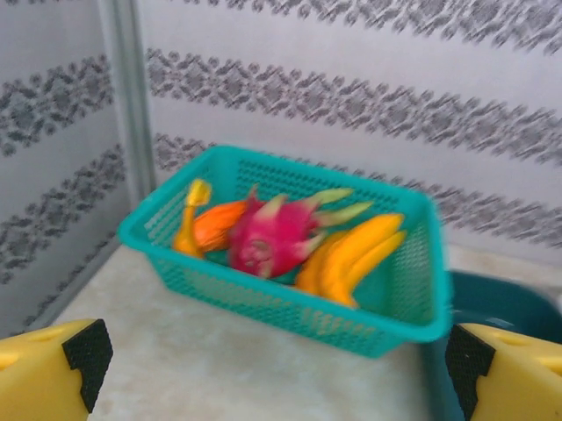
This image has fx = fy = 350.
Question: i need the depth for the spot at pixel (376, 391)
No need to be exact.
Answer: roughly 37cm

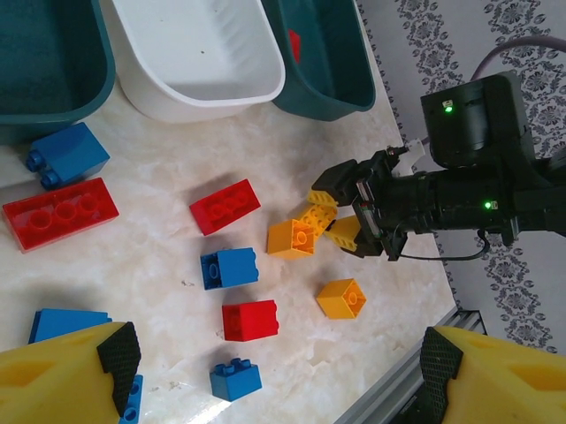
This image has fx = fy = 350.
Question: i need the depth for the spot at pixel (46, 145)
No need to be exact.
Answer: roughly 23cm

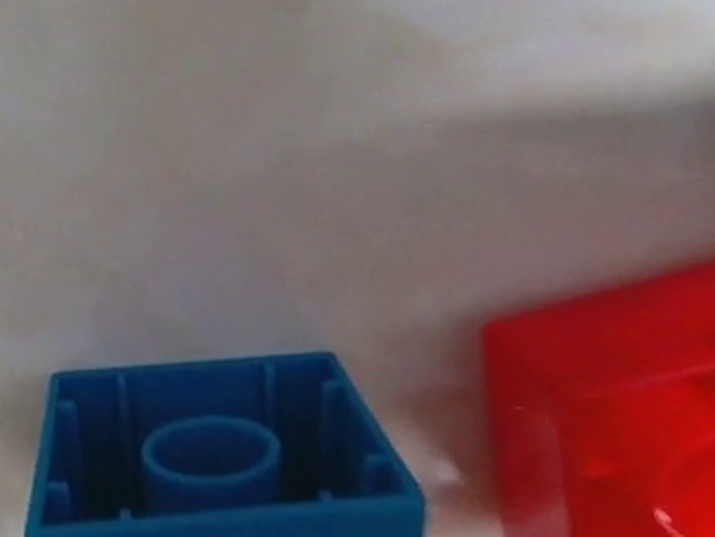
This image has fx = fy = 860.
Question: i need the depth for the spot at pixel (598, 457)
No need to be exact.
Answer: roughly 8cm

